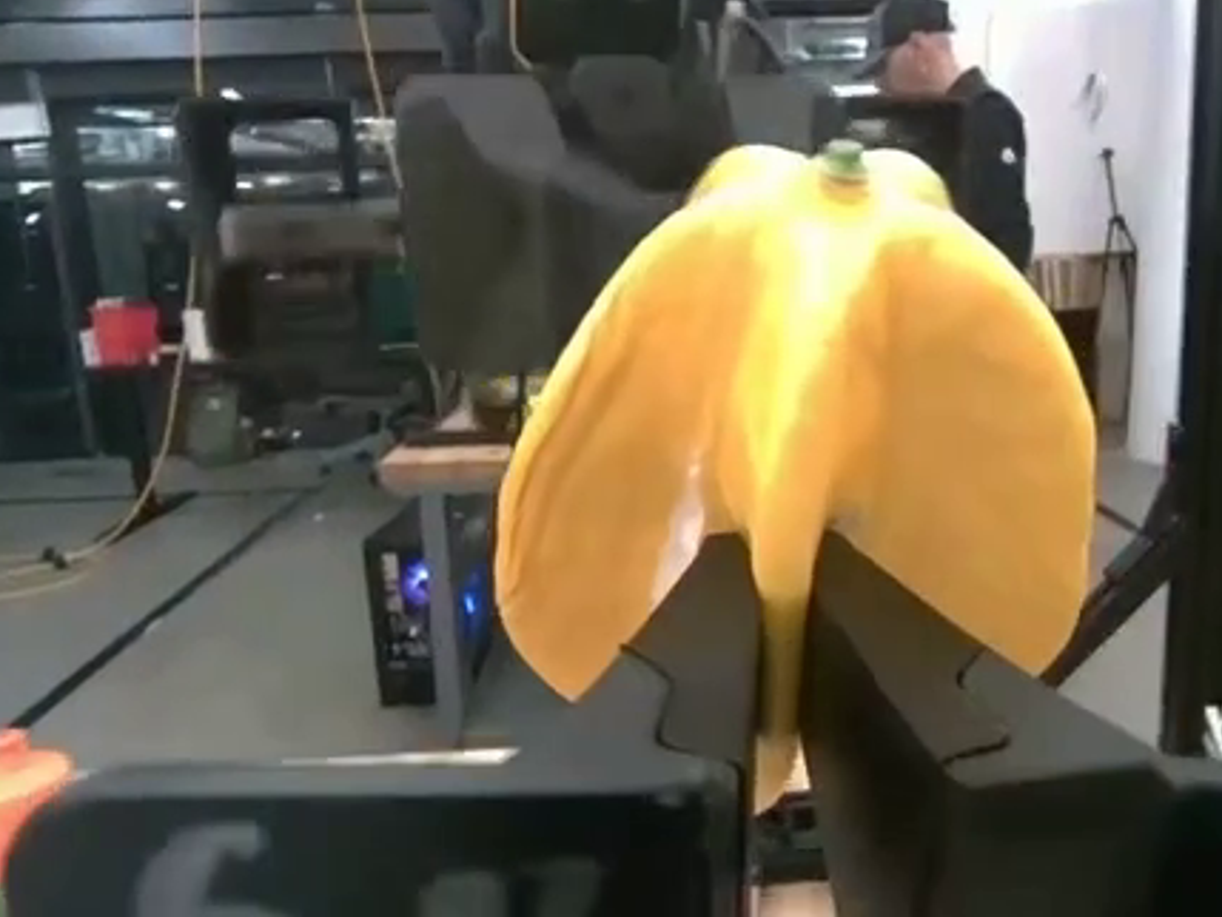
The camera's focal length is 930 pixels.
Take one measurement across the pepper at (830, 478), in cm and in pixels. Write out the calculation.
Real size: about 7.1 cm
Edge pixels: (574, 334), (1076, 617)
Apparent size = sqrt((1076 - 574)^2 + (617 - 334)^2) = 576 px
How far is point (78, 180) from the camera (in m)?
4.384
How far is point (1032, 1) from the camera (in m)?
4.204
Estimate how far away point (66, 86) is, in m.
4.307
